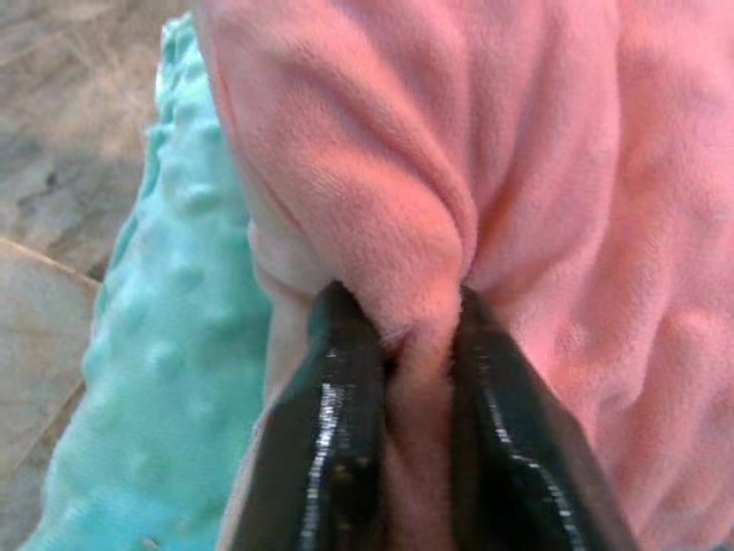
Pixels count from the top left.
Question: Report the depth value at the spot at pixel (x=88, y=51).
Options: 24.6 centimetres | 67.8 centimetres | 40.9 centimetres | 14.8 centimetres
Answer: 67.8 centimetres

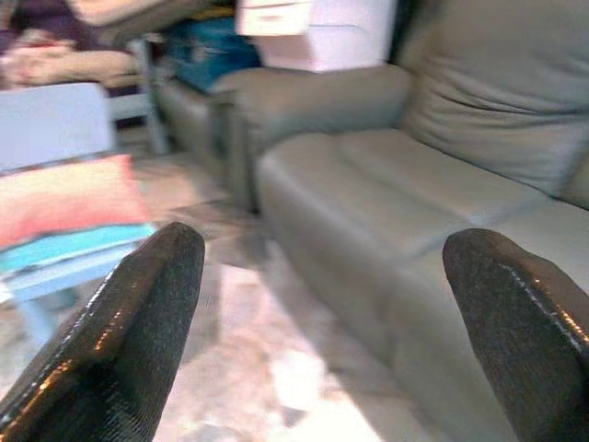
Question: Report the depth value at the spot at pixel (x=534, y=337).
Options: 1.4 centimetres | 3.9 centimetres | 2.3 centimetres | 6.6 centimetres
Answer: 6.6 centimetres

